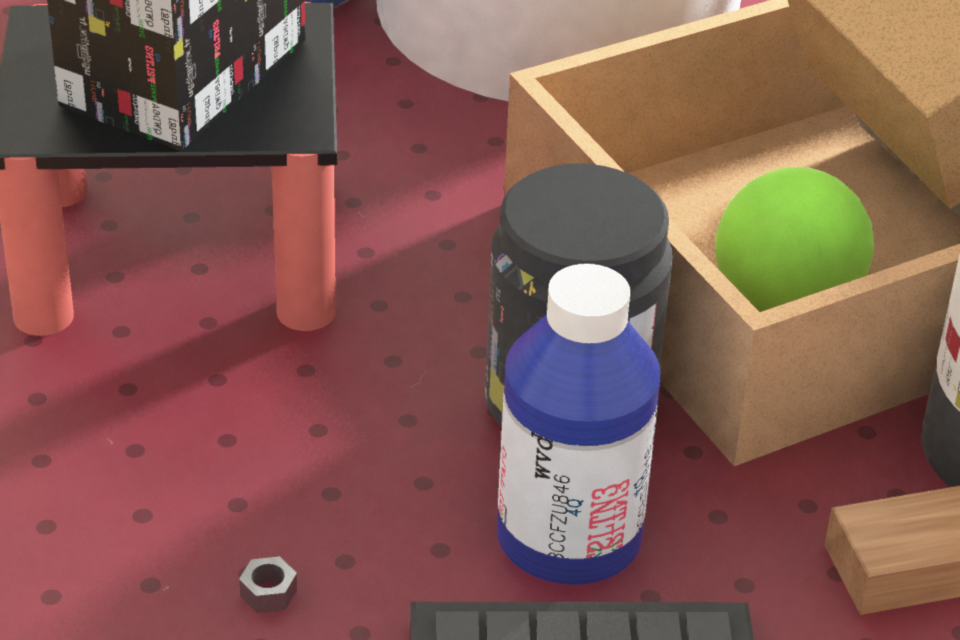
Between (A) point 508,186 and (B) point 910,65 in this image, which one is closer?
(B) point 910,65

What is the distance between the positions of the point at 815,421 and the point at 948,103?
0.145 m

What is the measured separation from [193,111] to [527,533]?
0.225m

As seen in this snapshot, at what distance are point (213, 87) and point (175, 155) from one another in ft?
0.108

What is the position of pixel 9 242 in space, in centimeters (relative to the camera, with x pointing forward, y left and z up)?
(96.1, 20.1, 3.3)

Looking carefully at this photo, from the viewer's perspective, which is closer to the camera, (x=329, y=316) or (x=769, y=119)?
(x=329, y=316)

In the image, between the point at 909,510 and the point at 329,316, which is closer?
the point at 909,510

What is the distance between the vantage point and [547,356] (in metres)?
0.833

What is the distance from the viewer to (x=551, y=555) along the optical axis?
2.883 feet

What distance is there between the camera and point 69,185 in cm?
105.5

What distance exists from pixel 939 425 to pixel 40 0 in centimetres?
54.3

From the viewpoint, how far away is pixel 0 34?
1170 mm

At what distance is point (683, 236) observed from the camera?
93.8 cm

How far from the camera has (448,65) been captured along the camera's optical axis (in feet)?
3.749

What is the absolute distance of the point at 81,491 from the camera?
36.16 inches

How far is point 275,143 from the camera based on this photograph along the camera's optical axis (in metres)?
0.941

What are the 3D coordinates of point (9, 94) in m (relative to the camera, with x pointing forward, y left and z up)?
(0.962, 0.201, 0.096)
